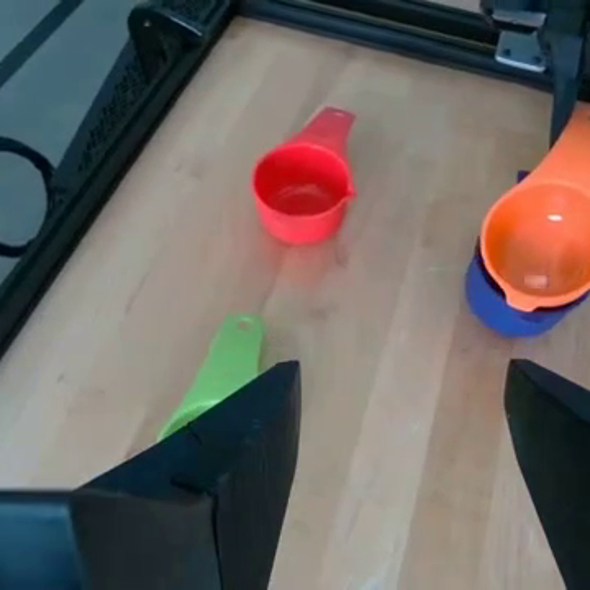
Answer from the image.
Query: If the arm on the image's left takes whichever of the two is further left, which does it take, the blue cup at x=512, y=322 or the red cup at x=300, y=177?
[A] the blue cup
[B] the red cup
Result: [B] the red cup
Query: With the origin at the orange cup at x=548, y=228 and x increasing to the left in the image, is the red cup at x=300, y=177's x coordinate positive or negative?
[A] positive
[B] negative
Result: [A] positive
